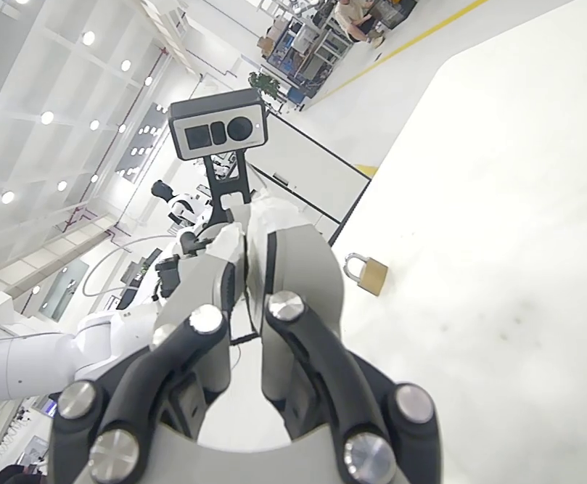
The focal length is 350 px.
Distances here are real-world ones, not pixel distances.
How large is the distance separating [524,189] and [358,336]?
0.822ft

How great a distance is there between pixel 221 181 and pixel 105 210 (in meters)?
6.523

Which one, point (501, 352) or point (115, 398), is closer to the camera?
point (115, 398)

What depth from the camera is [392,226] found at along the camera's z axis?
1.832 feet

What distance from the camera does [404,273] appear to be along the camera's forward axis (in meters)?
0.474

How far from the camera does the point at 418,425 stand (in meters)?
0.071

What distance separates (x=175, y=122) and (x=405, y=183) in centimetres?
44.7

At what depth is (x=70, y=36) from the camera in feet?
11.905

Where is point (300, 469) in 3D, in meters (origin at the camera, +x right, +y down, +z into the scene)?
(0.001, 0.037, 0.060)

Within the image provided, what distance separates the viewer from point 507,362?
304mm

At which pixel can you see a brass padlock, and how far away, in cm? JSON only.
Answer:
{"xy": [368, 275], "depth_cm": 50.3}

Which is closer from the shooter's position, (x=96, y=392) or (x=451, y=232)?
(x=96, y=392)

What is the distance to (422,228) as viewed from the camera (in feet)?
1.607

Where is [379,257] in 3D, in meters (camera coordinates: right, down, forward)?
(0.123, 0.018, 0.548)

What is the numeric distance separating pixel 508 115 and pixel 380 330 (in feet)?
0.969

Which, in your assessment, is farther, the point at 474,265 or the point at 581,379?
the point at 474,265

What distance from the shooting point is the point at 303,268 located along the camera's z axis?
10.0cm

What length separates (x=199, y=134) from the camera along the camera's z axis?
22.9 cm
